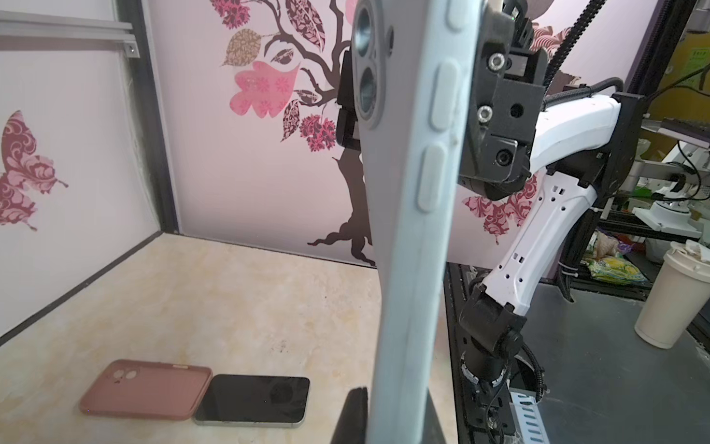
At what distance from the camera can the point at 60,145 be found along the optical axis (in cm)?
65.4

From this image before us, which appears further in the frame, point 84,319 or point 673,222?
point 673,222

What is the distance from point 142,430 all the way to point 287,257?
0.41m

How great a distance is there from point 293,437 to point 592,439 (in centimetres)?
42.8

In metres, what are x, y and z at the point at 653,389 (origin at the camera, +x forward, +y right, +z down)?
(0.523, 0.519, 0.272)

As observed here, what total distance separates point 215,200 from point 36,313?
384mm

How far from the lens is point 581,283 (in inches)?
30.71

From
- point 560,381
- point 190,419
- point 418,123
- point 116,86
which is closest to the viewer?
point 418,123

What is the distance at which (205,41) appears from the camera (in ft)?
2.37

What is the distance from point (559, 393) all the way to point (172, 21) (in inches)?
39.44

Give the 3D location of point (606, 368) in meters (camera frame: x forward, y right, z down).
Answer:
(0.556, 0.460, 0.249)

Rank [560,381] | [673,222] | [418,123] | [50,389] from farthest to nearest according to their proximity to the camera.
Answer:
[673,222], [560,381], [50,389], [418,123]

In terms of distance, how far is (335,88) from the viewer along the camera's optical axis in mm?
707

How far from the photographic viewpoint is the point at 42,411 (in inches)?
18.03

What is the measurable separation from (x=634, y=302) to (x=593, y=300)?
0.361 ft

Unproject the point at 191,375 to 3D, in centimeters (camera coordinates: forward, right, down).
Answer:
(50.9, -24.3, 21.5)

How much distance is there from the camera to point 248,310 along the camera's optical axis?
639mm

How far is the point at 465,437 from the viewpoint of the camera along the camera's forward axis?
17.51 inches

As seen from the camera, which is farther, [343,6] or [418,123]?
[343,6]

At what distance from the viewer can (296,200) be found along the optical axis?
2.725 ft

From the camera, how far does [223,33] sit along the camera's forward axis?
0.71m

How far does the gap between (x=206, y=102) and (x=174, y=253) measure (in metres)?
0.33

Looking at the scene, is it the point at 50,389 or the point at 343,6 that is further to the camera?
the point at 343,6
